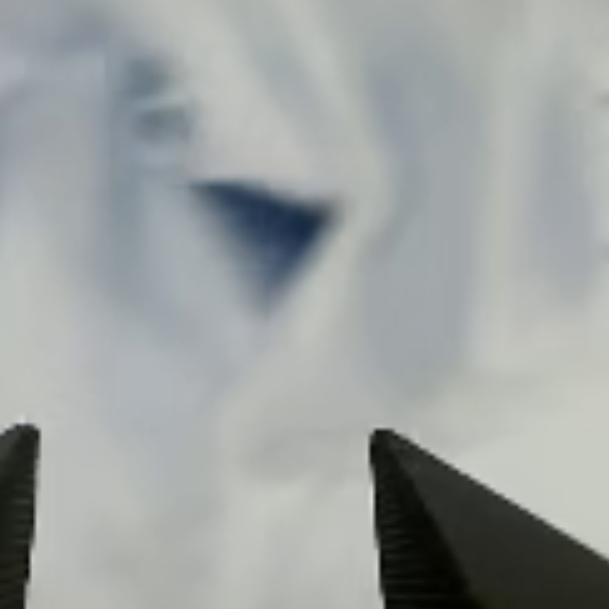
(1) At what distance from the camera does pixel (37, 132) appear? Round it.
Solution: 27cm.
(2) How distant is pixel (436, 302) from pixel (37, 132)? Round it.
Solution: 14cm.
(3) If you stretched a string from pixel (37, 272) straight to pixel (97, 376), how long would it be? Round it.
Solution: 3cm.
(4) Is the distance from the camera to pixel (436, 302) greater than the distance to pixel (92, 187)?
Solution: Yes.
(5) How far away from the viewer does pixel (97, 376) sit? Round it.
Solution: 30cm.
